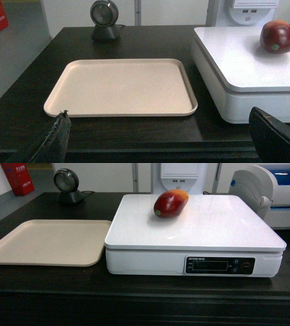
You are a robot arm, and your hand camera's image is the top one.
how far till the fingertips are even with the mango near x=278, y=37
Looks like 303 mm.
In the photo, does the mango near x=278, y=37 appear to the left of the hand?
no
